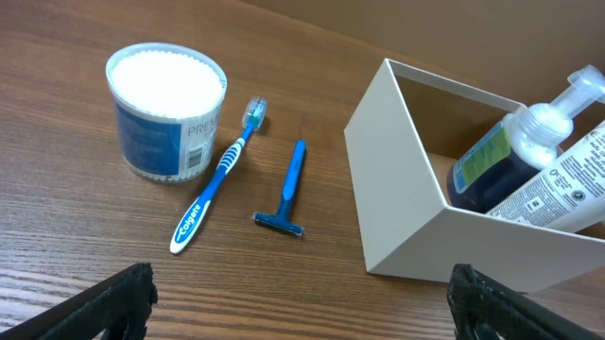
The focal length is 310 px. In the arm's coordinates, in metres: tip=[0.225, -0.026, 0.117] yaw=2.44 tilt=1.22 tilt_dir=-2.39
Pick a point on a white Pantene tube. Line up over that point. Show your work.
White Pantene tube: pixel (558, 202)
Where the gripper would land: below the picture
Error right in the picture ≈ 0.231 m
Error up in the picture ≈ 0.111 m
Picture right, in the arm's axes = (cos(yaw), sin(yaw)) = (cos(2.44), sin(2.44)) = (-0.764, 0.645)
Picture up, in the arm's axes = (-sin(yaw), cos(yaw)) = (-0.645, -0.764)
Move = error right * picture right + error up * picture up = 0.231 * (-0.764, 0.645) + 0.111 * (-0.645, -0.764) = (-0.248, 0.064) m
New position = tip + move = (0.225, -0.026) + (-0.248, 0.064) = (-0.023, 0.038) m
Distance to move = sqrt((-0.248)^2 + 0.064^2) = 0.256 m
Lined up already (within 0.02 m)? 0.256 >= 0.02, so no
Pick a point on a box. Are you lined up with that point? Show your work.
Box: pixel (423, 116)
Where the gripper would land: below the picture
Error right in the picture ≈ 0.175 m
Error up in the picture ≈ 0.254 m
Picture right, in the arm's axes = (cos(yaw), sin(yaw)) = (cos(2.44), sin(2.44)) = (-0.764, 0.645)
Picture up, in the arm's axes = (-sin(yaw), cos(yaw)) = (-0.645, -0.764)
Move = error right * picture right + error up * picture up = 0.175 * (-0.764, 0.645) + 0.254 * (-0.645, -0.764) = (-0.298, -0.081) m
New position = tip + move = (0.225, -0.026) + (-0.298, -0.081) = (-0.073, -0.107) m
Distance to move = sqrt((-0.298)^2 + (-0.081)^2) = 0.309 m
Lined up (within 0.02 m)? 0.309 >= 0.02, so no
